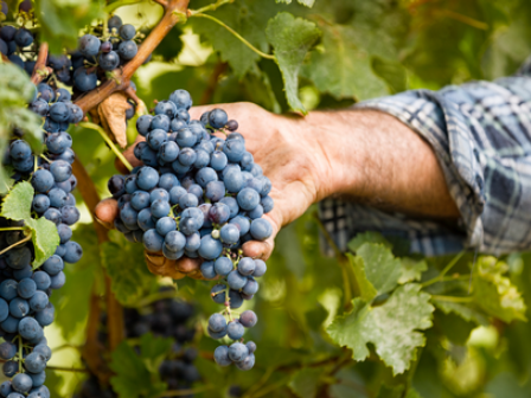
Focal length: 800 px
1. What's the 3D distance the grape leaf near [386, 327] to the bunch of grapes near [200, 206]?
21.3 cm
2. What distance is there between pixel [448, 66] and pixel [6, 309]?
62.3 cm
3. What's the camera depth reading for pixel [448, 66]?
94.3 cm
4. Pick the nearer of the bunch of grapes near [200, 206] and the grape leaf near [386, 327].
the bunch of grapes
